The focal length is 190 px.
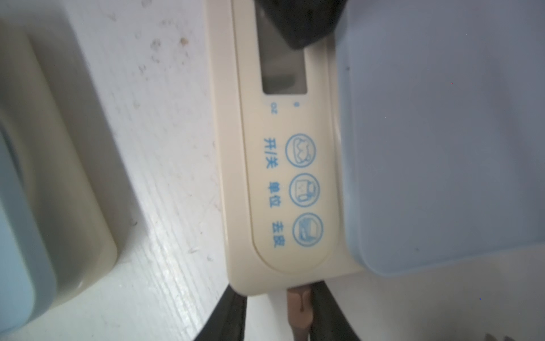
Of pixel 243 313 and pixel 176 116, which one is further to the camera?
pixel 176 116

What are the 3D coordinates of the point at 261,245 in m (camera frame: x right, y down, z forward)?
(-0.005, 0.026, 0.071)

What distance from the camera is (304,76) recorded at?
0.072m

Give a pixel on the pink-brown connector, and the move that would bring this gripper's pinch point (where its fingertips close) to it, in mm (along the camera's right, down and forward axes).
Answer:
[299,307], offset (10, 1, -18)

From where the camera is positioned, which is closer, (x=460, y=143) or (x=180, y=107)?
(x=460, y=143)

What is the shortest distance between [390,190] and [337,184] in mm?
20

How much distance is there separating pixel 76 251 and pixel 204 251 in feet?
0.176

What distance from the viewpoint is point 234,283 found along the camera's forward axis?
7.1 centimetres

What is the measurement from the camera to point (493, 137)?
0.085 meters

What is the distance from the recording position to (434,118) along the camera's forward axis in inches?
3.15

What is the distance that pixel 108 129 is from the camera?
3.98 inches

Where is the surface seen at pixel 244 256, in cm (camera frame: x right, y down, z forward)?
(-1.1, 3.0, 7.1)

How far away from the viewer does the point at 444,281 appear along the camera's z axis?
122 mm

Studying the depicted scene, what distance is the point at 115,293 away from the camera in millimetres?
104

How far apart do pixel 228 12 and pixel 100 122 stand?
0.284ft

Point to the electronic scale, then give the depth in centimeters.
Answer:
[295,191], 7.1 centimeters

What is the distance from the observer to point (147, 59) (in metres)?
0.102

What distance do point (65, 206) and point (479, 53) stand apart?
0.628ft
